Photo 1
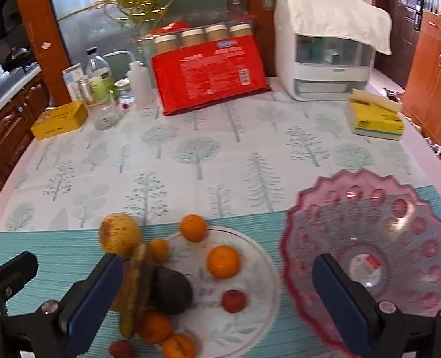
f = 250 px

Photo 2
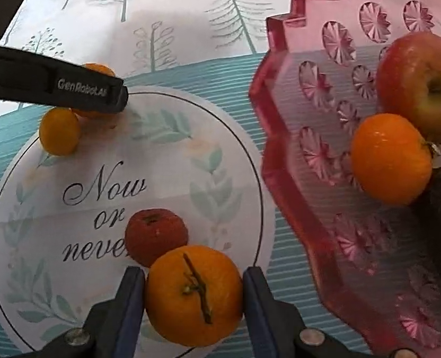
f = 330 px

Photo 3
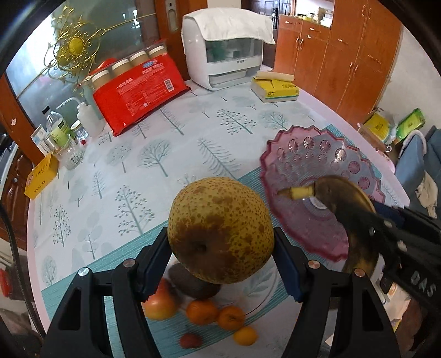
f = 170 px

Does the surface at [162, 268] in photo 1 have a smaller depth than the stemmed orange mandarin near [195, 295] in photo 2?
no
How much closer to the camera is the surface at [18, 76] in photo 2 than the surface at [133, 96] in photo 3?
0.293 metres
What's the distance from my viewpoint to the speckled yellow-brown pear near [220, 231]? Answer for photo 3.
around 0.080 metres
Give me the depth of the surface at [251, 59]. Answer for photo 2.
around 0.236 metres
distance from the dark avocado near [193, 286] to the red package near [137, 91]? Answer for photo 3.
around 0.490 metres
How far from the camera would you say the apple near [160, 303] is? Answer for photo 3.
around 0.174 metres
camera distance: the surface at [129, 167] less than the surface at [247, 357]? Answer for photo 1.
no
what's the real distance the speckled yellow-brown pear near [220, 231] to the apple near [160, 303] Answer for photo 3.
around 0.179 metres
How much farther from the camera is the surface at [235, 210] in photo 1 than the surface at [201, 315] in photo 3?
0.216 metres
